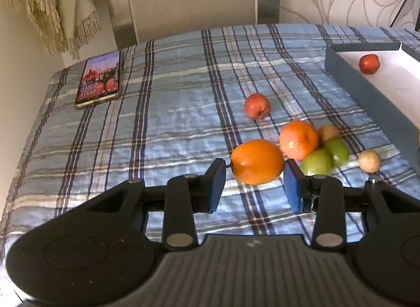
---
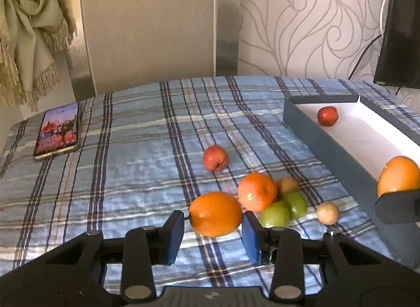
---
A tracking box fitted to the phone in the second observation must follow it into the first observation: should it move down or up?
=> Up
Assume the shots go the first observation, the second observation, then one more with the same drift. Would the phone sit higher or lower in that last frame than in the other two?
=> Lower
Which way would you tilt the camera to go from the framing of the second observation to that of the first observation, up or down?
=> Down
